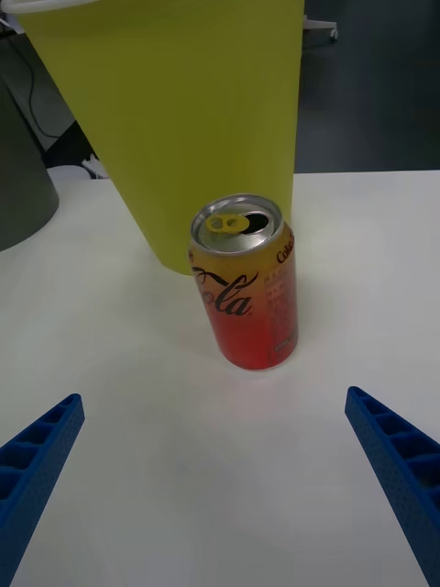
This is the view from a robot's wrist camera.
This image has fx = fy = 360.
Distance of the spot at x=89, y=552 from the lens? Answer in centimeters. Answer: 20.8cm
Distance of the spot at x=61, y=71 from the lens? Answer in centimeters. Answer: 22.5cm
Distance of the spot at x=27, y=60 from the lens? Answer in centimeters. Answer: 200.0cm
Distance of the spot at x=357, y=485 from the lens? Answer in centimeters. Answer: 20.7cm
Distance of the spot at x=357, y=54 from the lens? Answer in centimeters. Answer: 222.9cm
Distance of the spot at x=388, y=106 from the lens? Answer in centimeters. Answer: 176.7cm
